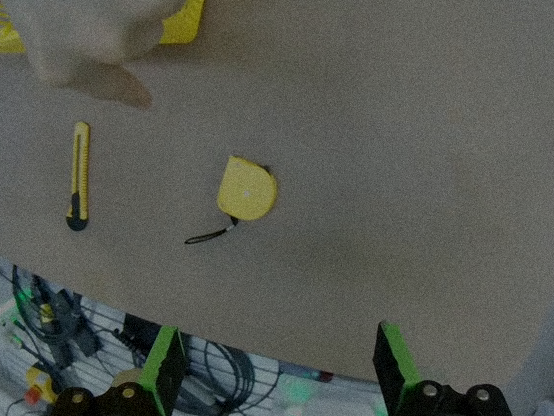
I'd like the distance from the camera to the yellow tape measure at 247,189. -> The depth is 0.358 m.
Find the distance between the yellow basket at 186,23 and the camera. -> Looks like 0.317 m.
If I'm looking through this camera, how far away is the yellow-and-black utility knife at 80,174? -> The depth is 0.409 m.
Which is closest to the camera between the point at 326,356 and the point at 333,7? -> The point at 333,7 is closer.
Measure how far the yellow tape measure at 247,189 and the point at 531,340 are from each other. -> Straight line: 0.397 m.
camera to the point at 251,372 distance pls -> Somewhere near 0.575 m.
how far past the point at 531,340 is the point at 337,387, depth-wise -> The point at 337,387 sits 0.197 m further back.
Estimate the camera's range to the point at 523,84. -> Estimated at 0.306 m.
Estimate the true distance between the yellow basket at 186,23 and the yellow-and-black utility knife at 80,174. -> My estimate is 0.235 m.
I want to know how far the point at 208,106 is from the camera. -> Approximately 0.374 m.
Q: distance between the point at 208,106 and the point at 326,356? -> They're about 0.318 m apart.
